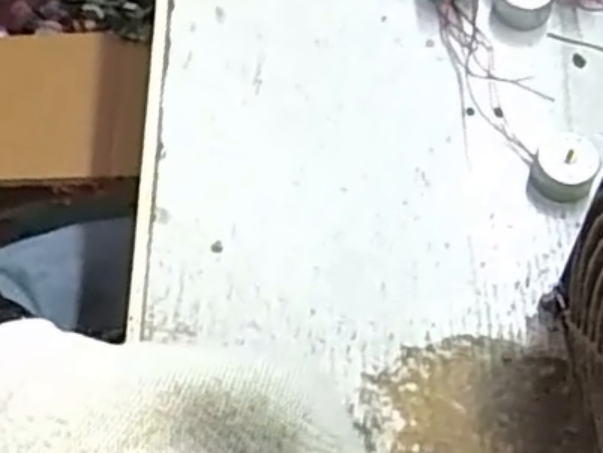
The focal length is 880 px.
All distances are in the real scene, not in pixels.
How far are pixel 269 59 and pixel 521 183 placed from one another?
0.373 ft

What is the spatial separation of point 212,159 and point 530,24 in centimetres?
14.3

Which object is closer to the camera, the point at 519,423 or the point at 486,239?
the point at 519,423

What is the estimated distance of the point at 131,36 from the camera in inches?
23.02

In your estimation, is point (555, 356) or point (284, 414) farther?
point (555, 356)

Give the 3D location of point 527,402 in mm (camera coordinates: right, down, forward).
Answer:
(77, 60, 293)

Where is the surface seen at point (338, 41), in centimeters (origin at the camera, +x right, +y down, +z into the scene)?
(1.6, -7.6, 36.8)

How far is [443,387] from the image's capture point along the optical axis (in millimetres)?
296

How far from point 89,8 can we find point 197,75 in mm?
265

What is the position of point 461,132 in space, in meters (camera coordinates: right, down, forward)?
(0.063, -0.037, 0.345)

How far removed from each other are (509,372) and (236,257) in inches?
4.20

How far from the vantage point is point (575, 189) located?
319mm

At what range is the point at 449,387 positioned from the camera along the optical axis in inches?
11.66

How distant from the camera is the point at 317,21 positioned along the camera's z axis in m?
0.37

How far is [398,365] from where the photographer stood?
0.30 metres

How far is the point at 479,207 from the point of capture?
32.8 cm

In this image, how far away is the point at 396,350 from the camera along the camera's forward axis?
303 millimetres

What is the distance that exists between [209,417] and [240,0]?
0.752 feet

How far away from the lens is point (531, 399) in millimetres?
293

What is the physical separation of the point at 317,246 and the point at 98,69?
1.022 feet

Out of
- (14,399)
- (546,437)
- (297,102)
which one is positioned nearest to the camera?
(14,399)

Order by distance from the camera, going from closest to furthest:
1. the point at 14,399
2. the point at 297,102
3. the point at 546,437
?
the point at 14,399 < the point at 546,437 < the point at 297,102

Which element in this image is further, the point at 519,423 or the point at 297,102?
the point at 297,102
